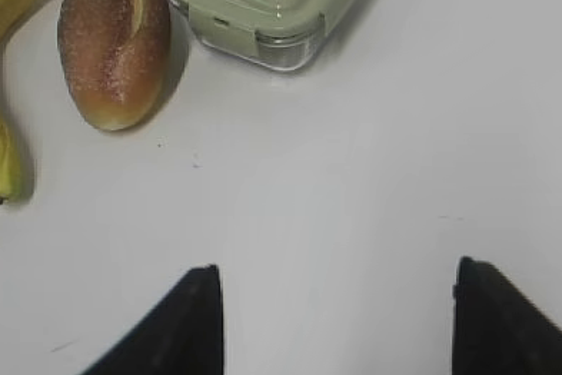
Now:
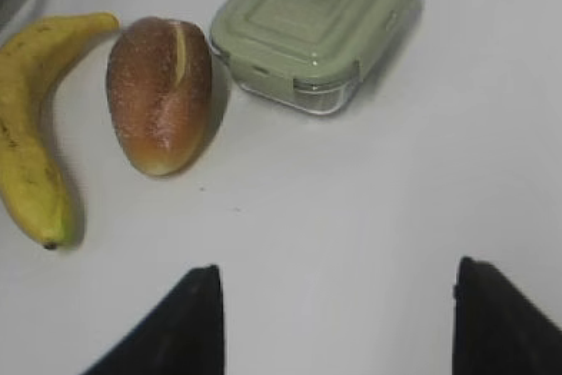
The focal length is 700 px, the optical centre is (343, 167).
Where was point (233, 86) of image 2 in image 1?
[194, 40]
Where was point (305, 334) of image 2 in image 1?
[265, 292]
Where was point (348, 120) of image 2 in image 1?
[313, 79]
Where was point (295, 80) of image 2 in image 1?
[257, 33]
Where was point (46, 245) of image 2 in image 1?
out of view
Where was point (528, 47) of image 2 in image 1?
[497, 8]
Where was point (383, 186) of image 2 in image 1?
[348, 145]
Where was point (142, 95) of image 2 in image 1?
[95, 45]
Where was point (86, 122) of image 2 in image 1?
[37, 76]
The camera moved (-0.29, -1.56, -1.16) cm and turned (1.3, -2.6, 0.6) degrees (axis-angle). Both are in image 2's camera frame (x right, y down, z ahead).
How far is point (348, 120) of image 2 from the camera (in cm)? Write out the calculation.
Match in image 1: (313, 79)
Lens distortion: small
With the camera's turn undone = (313, 79) rotated by (-1.3, 2.6, -0.6) degrees = (344, 95)
Parallax in y = 95 - 120 = -25 px
Pixels from centre = 95 - 167 = -72 px
Depth = (focal length × move down - pixels from centre × move ahead) / parallax = (700 × (-1.56) - (-72) × (-1.16)) / (-25) = (-1092 - 83.52) / (-25) = -1175.52 / (-25) = 47.0 cm
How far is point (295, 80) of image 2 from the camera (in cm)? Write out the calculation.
Match in image 1: (257, 33)
Lens distortion: small
With the camera's turn undone = (257, 33) rotated by (-1.3, 2.6, -0.6) degrees = (288, 51)
Parallax in y = 51 - 80 = -29 px
Pixels from centre = 51 - 167 = -116 px
Depth = (focal length × move down - pixels from centre × move ahead) / parallax = (700 × (-1.56) - (-116) × (-1.16)) / (-29) = (-1092 - 134.56) / (-29) = -1226.56 / (-29) = 42.3 cm
